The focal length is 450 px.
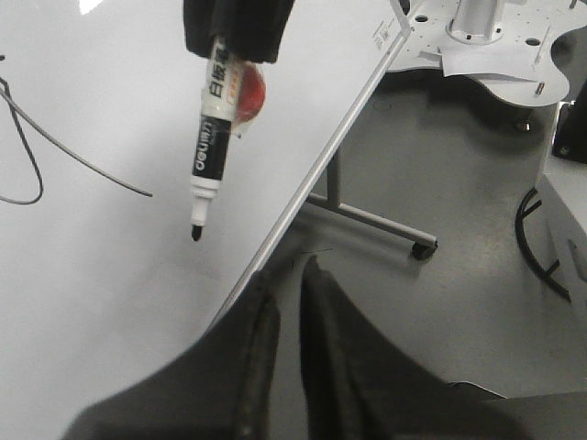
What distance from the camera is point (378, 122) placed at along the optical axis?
1.741 m

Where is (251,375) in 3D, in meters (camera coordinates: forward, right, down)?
(0.076, -0.007, 0.030)

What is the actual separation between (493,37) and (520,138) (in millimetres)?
464

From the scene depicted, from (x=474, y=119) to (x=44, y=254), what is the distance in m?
1.658

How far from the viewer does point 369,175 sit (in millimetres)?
1577

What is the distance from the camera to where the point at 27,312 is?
331mm

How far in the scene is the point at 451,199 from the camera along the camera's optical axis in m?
1.487

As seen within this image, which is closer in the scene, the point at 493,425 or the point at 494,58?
the point at 493,425

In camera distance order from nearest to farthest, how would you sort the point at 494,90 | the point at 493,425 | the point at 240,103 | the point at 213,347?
the point at 493,425 < the point at 213,347 < the point at 240,103 < the point at 494,90

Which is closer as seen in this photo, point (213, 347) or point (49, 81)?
point (213, 347)

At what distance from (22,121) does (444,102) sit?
1686 mm

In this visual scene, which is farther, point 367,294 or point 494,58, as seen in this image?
point 494,58

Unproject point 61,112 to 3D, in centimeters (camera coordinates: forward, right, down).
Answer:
(35.3, -18.1, -6.8)

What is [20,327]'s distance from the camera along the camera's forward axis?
1.076 ft

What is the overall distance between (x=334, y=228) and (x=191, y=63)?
1.062 metres

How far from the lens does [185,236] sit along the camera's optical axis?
42.7cm

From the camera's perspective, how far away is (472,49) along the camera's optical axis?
1.775 m

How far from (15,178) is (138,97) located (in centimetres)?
12.1

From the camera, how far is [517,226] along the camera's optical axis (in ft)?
4.596

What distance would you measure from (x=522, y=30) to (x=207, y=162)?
1.999m

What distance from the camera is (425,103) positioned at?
5.870ft

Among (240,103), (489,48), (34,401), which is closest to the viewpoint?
(240,103)

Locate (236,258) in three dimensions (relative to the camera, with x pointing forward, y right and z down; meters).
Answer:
(0.469, -0.061, 0.061)
